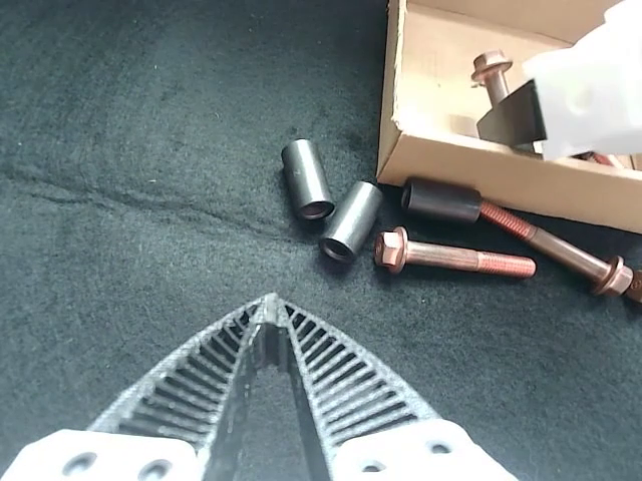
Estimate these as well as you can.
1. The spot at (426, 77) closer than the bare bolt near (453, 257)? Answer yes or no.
No
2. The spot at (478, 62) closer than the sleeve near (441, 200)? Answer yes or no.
No
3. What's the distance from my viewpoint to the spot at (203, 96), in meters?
About 0.217 m
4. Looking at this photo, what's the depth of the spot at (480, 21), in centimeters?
About 27.8 cm
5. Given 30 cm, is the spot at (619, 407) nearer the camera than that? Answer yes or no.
Yes
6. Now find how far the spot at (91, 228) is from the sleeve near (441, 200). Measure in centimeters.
About 14.4 cm
